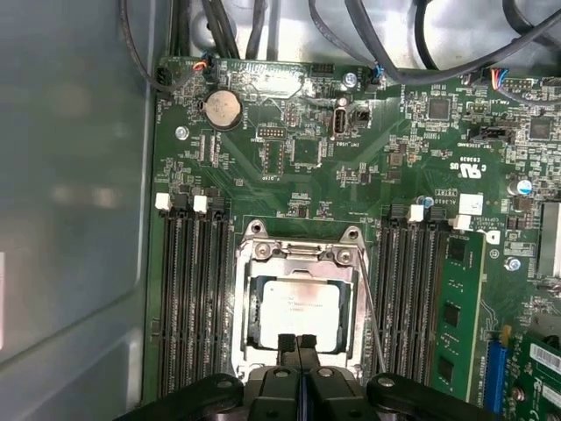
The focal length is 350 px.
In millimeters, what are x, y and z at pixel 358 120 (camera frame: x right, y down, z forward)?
(44, -52, 191)

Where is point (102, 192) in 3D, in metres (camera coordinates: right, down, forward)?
(-0.079, -0.010, 0.156)

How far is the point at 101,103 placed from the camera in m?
0.148

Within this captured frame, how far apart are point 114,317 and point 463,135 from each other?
0.698 ft

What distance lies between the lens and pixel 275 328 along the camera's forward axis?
0.639ft

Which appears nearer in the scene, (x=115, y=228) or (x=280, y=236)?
(x=115, y=228)

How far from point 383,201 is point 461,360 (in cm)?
9.1

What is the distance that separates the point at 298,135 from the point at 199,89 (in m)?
0.063

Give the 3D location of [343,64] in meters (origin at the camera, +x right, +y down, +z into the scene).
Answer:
(0.037, -0.085, 0.197)

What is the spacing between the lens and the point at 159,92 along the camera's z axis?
0.648 ft

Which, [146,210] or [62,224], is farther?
[146,210]

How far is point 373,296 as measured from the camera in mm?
200

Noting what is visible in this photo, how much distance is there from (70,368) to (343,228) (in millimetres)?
146

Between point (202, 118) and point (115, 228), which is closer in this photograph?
point (115, 228)

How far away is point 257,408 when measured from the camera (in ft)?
0.290

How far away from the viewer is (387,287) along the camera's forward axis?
19.8 centimetres

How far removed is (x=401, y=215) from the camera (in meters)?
0.181

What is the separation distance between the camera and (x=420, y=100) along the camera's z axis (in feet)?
0.647

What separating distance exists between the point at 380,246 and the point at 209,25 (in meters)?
0.166

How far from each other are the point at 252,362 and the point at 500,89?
7.82 inches

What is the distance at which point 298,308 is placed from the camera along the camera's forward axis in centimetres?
19.4

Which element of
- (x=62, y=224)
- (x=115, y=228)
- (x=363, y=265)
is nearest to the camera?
(x=62, y=224)

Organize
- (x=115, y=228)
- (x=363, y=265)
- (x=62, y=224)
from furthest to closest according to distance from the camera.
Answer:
(x=363, y=265), (x=115, y=228), (x=62, y=224)
